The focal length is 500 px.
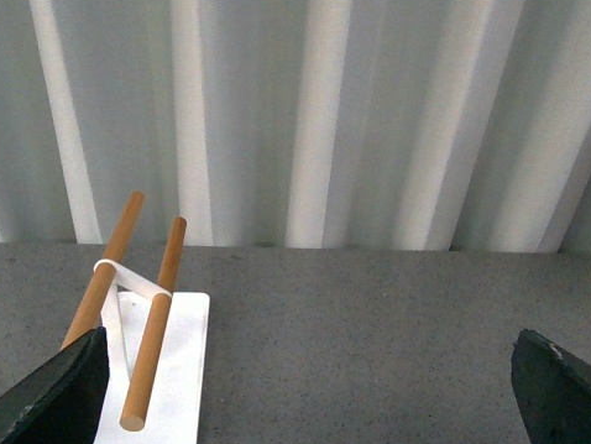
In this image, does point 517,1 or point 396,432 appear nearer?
point 396,432

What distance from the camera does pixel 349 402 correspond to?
454 millimetres

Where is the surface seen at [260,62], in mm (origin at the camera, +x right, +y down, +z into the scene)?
(-42, -184, 580)

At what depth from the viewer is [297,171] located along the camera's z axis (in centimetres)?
64.2

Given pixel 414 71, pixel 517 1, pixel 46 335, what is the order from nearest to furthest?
pixel 46 335 → pixel 517 1 → pixel 414 71

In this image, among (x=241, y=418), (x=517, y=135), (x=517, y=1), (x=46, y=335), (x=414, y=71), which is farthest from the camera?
(x=517, y=135)

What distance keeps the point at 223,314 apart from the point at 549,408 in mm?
482

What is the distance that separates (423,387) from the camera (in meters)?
0.48

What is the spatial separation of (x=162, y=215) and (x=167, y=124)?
0.14 metres

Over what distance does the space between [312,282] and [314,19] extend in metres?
0.30

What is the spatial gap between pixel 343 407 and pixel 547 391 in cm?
38.5

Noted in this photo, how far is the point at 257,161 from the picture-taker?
64.8cm

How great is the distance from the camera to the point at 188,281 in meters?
0.60

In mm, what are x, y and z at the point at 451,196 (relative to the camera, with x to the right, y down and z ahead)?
(206, -33, 672)

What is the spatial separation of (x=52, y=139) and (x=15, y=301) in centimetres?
20.5

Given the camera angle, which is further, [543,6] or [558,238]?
[558,238]

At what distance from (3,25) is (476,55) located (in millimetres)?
527

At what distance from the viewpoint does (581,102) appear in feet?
1.97

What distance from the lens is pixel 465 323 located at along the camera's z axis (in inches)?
22.65

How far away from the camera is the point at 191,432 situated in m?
0.41

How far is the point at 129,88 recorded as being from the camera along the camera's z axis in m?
0.59

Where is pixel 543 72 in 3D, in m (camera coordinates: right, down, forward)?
(0.293, -0.177, 0.613)

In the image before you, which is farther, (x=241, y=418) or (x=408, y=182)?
(x=408, y=182)
